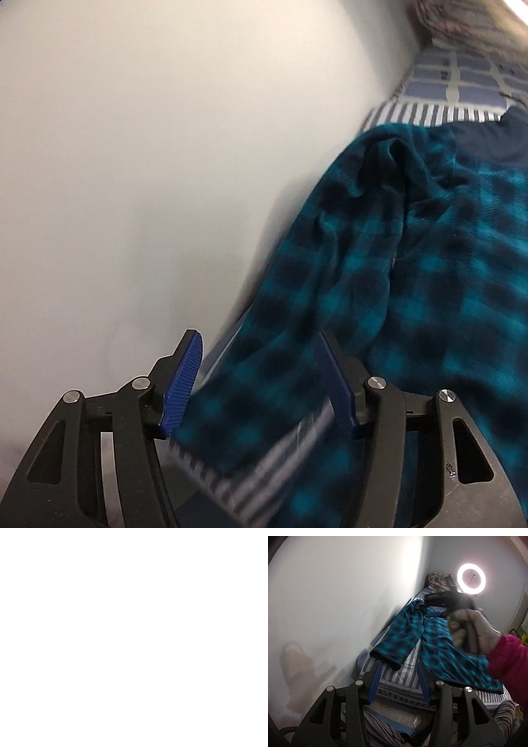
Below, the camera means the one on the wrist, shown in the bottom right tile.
Which lies at a shorter distance from the camera: the striped bed sheet near (398, 675) or the bundled patterned cloth near (438, 579)?
striped bed sheet
Checking: how far is the spot at (440, 646) from my camera right now in centimetres?
42
Which is the closer of the two, the spot at (351, 689) or the spot at (358, 650)?
spot at (351, 689)
how far away is the spot at (372, 659) from the camera in this shot
[centimetres]
35
